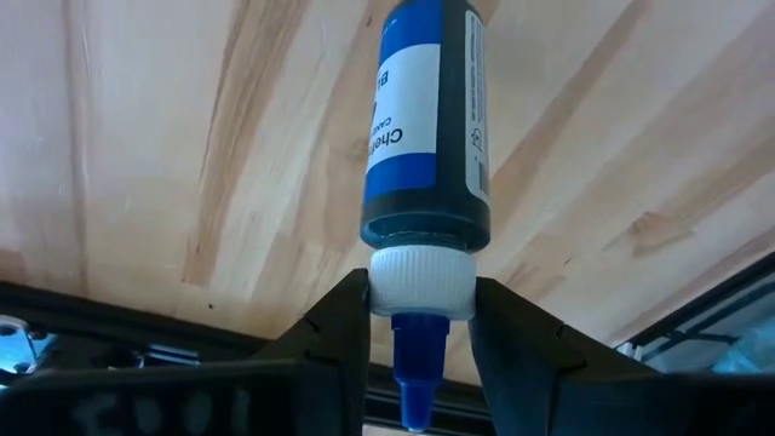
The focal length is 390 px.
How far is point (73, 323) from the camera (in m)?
0.254
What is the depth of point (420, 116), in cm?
10.1
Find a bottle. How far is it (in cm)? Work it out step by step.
Location: (426, 191)
Edge pixels: (362, 215), (488, 215)
Apparent size = 488 - 362 = 126 px
Physical size ≈ 3.1 cm
Distance from the camera = focal length × physical size / apparent size = 390 × 3.1 / 126 = 9.6 cm
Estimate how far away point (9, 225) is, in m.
0.215
